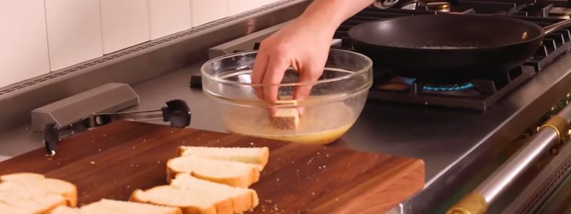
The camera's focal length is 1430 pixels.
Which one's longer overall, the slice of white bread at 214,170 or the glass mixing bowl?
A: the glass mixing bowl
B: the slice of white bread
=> A: the glass mixing bowl
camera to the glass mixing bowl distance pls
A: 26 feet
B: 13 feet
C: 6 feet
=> C: 6 feet
